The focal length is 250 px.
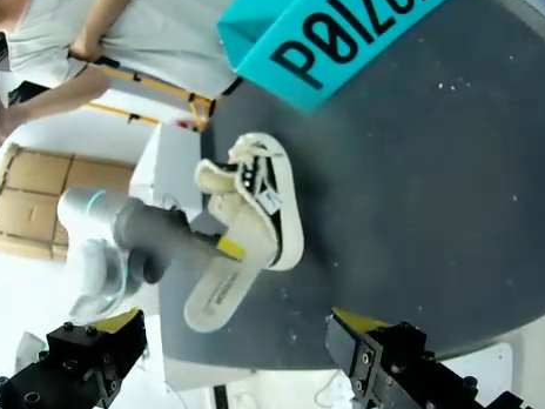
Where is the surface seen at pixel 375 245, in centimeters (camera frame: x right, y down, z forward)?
(12.6, 4.6, 28.2)

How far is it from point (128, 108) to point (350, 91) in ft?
7.524

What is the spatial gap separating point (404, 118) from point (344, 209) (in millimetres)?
150

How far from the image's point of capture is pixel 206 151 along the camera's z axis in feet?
2.310

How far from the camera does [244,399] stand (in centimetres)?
131.8

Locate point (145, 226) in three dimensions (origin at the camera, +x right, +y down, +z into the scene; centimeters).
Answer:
(-18.7, 3.0, 33.1)

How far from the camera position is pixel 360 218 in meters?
0.306

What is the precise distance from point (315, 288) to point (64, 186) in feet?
5.765

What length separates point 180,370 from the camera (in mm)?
1036

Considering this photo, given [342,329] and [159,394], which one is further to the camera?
[159,394]

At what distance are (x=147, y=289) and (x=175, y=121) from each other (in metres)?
1.647

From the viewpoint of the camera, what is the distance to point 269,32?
267mm

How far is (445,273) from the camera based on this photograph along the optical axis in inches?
8.21

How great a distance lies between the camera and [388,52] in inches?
11.87

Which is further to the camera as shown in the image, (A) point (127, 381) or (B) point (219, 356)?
(A) point (127, 381)

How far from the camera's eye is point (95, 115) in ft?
5.709

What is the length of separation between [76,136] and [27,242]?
1.026 m

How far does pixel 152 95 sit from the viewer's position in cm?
198.7

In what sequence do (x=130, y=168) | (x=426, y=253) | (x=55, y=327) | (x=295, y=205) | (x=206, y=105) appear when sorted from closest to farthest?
(x=426, y=253) < (x=295, y=205) < (x=55, y=327) < (x=130, y=168) < (x=206, y=105)

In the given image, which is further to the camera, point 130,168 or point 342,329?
point 130,168

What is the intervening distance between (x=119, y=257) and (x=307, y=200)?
328 mm

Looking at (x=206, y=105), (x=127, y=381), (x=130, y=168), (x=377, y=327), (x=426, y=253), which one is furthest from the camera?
(x=206, y=105)

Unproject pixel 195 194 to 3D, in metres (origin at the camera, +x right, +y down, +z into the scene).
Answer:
(-0.206, -0.029, 0.645)
